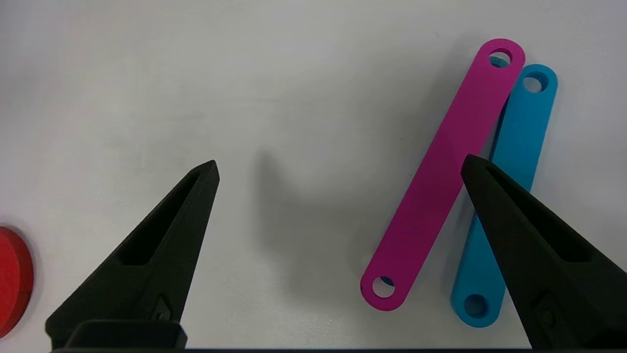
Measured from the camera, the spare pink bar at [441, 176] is 13.7 cm away.
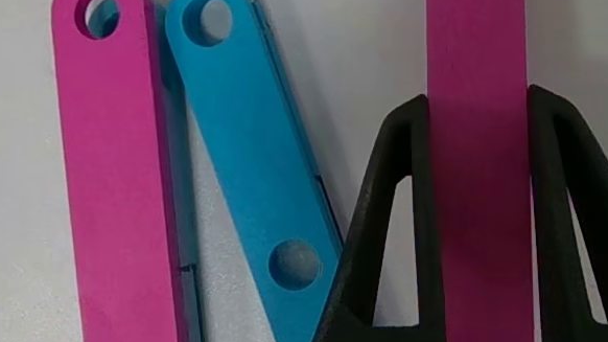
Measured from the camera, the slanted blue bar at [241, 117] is 13.7 cm away.
